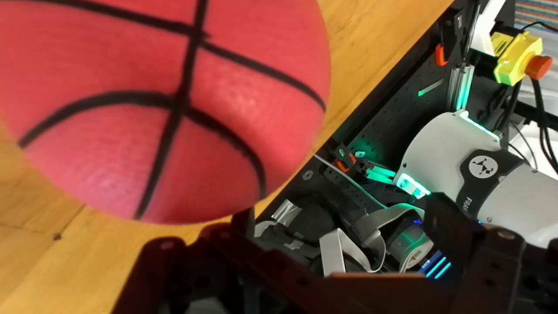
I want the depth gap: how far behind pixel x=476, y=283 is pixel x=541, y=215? 34.5 centimeters
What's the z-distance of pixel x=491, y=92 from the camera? 70.6 centimeters
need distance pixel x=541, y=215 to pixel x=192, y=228 45.3 centimeters
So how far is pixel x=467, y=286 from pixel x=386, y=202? 64.8 centimeters
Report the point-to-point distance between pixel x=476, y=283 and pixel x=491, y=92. 77.0 centimeters
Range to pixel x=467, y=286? 8.2 centimeters
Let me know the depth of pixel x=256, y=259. 9.4 centimeters
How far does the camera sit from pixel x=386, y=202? 70.1 centimeters
